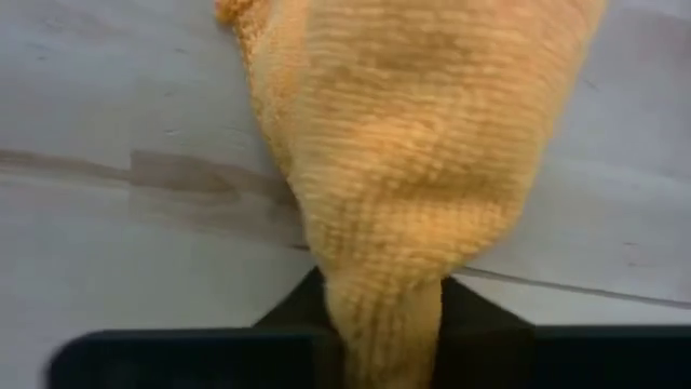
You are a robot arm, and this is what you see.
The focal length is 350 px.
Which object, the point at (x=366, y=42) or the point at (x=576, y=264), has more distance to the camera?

I think the point at (x=576, y=264).

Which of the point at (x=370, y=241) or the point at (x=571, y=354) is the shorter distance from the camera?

That would be the point at (x=571, y=354).

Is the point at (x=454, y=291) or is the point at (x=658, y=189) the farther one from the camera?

The point at (x=658, y=189) is the farther one.

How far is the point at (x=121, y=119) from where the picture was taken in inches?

It's about 4.1 inches away.

